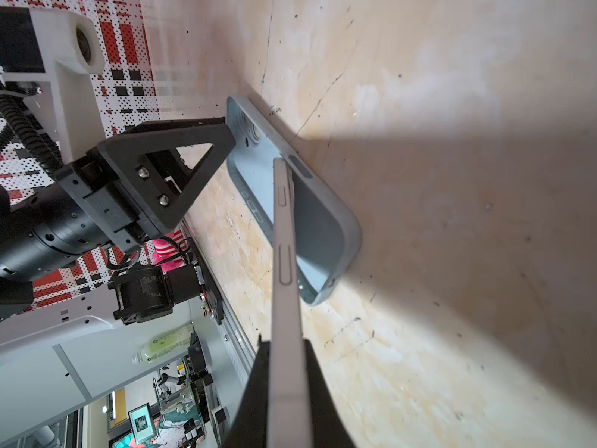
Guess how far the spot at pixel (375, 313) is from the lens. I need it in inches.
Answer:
5.1 in.
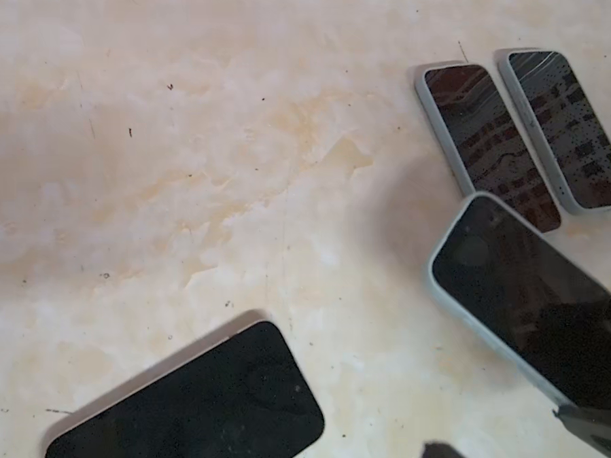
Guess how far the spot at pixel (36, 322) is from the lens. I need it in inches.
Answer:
9.2 in.
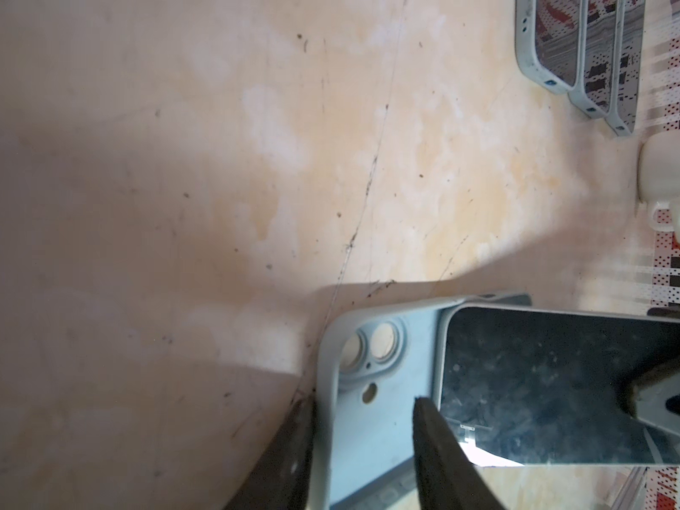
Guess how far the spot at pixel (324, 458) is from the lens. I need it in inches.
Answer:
3.7 in.
